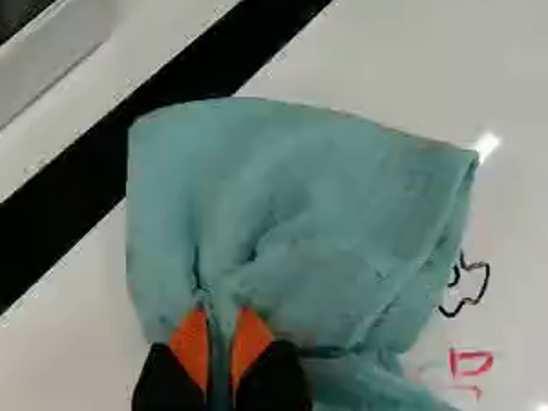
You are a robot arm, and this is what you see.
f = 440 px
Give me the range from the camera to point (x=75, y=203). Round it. ~11 inches
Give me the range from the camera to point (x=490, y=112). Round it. ~11 inches
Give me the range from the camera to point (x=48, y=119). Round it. ~12 inches
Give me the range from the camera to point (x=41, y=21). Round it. ~11 inches
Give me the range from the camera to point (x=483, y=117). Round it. ~11 inches
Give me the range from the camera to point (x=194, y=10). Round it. ~14 inches
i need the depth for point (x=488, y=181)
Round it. ~10 inches
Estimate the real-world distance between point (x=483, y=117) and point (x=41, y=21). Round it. ~11 inches
